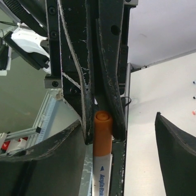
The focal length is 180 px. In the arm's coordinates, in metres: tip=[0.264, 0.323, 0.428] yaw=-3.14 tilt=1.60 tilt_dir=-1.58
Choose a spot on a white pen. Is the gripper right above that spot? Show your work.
White pen: at (103, 173)
Going straight down, the gripper lands at: (122, 118)
Error right in the picture: about -0.011 m
Error up in the picture: about -0.046 m
Picture right, in the arm's axes = (cos(yaw), sin(yaw)) = (cos(-3.14), sin(-3.14)) = (-1.000, -0.002)
Picture up, in the arm's axes = (-sin(yaw), cos(yaw)) = (0.002, -1.000)
Move = error right * picture right + error up * picture up = -0.011 * (-1.000, -0.002) + (-0.046) * (0.002, -1.000) = (0.011, 0.046) m
New position = tip + move = (0.264, 0.323) + (0.011, 0.046) = (0.275, 0.369) m
Length of the move = sqrt(0.011^2 + 0.046^2) = 0.047 m
Lined up (within 0.02 m)? 0.047 >= 0.02, so no
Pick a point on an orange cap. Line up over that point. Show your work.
Orange cap: at (103, 132)
Going straight down, the gripper lands at: (122, 118)
Error right in the picture: about 0.004 m
Error up in the picture: about -0.032 m
Picture right, in the arm's axes = (cos(yaw), sin(yaw)) = (cos(-3.14), sin(-3.14)) = (-1.000, -0.002)
Picture up, in the arm's axes = (-sin(yaw), cos(yaw)) = (0.002, -1.000)
Move = error right * picture right + error up * picture up = 0.004 * (-1.000, -0.002) + (-0.032) * (0.002, -1.000) = (-0.004, 0.032) m
New position = tip + move = (0.264, 0.323) + (-0.004, 0.032) = (0.260, 0.355) m
Length of the move = sqrt((-0.004)^2 + 0.032^2) = 0.032 m
Already lined up (within 0.02 m)? 0.032 >= 0.02, so no
